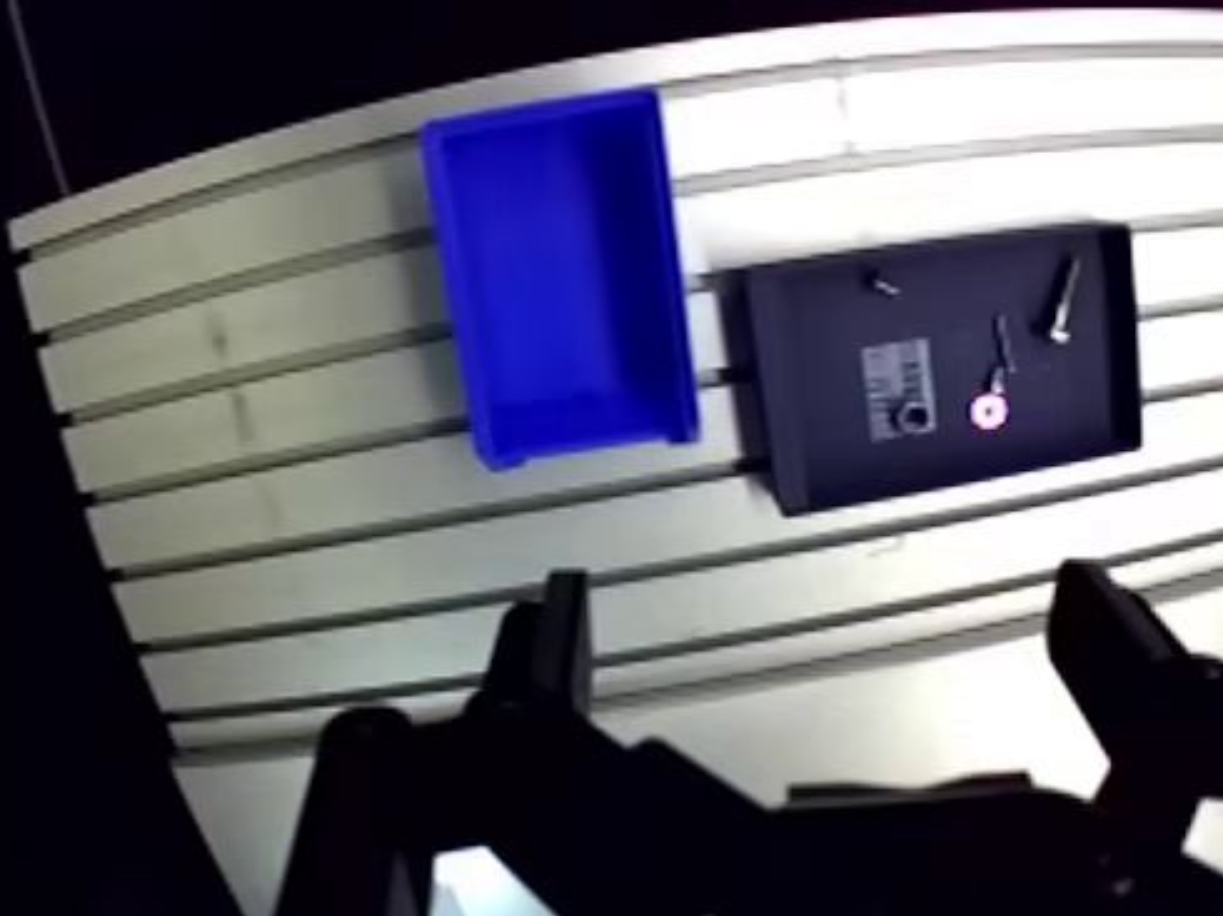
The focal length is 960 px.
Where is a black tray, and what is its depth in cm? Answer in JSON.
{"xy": [817, 413], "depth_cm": 49.4}
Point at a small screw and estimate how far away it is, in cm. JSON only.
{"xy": [879, 280], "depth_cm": 46.9}
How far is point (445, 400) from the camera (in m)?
0.492
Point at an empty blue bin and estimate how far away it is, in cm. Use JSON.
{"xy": [557, 268], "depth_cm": 47.0}
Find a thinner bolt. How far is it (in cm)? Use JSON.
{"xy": [997, 383], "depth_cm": 48.9}
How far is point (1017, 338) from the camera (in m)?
0.487
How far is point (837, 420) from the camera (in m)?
0.496
